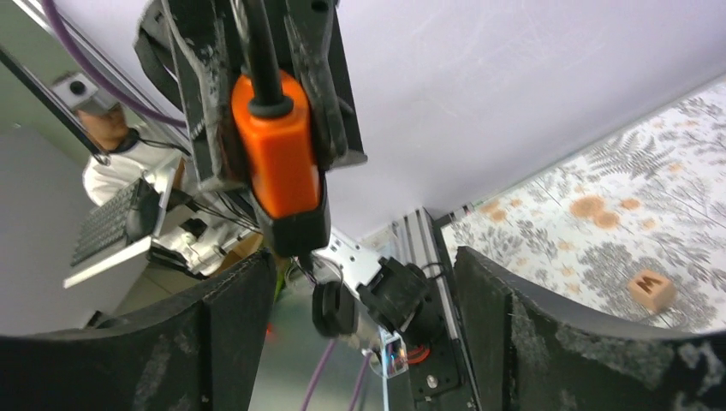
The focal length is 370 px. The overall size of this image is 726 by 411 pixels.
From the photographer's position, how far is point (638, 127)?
0.610 m

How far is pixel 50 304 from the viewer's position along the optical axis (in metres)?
1.796

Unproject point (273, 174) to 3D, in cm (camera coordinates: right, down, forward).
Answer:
(-2.6, -1.0, 10.2)

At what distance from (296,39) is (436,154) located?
0.643m

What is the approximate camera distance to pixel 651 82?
665 mm

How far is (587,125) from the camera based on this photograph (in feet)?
2.330

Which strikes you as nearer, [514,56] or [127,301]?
[514,56]

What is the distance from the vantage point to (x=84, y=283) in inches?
77.49

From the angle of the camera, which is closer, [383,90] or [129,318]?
[129,318]

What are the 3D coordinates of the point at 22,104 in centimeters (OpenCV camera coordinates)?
(-193.8, -59.1, 206.6)

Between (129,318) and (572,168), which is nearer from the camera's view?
(129,318)

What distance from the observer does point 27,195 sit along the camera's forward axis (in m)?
1.931

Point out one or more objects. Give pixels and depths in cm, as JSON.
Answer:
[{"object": "wooden block", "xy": [646, 289], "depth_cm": 40.1}]

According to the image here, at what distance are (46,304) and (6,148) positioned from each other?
2.899 feet

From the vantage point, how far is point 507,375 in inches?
3.72

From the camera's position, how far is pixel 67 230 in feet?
6.611

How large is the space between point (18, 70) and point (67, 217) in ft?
6.576

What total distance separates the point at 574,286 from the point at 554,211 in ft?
0.488
